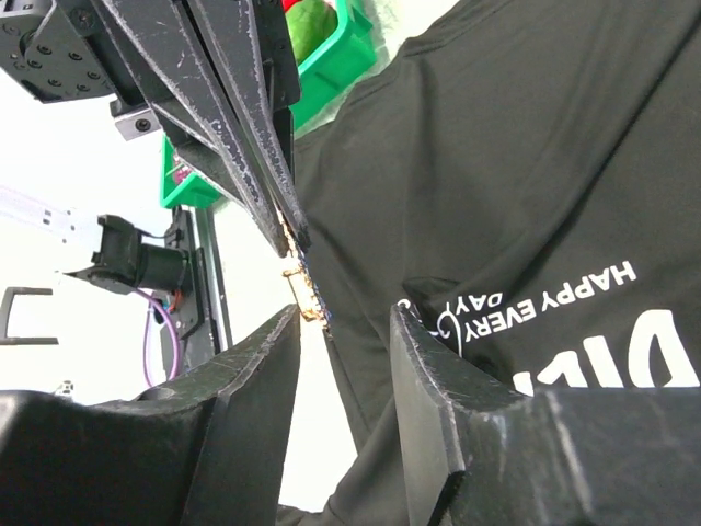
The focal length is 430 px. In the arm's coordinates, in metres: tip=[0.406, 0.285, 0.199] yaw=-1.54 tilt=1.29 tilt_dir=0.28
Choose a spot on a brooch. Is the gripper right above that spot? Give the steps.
Brooch: at (303, 292)
Going straight down, the gripper lands at: (530, 354)
Gap right in the image: about -0.010 m
Gap up in the image: about 0.007 m
Image right, in the arm's axes = (cos(yaw), sin(yaw)) = (cos(-1.54), sin(-1.54)) = (0.031, -1.000)
Image up, in the arm's axes = (-sin(yaw), cos(yaw)) = (1.000, 0.031)
Move = gap right * image right + gap up * image up = -0.010 * (0.031, -1.000) + 0.007 * (1.000, 0.031) = (0.007, 0.010) m
Target = tip + move = (0.406, 0.285) + (0.007, 0.010) = (0.413, 0.295) m
Length of the move = sqrt(0.007^2 + 0.010^2) = 0.012 m
Lined up (within 0.02 m)? 0.012 < 0.02, so yes
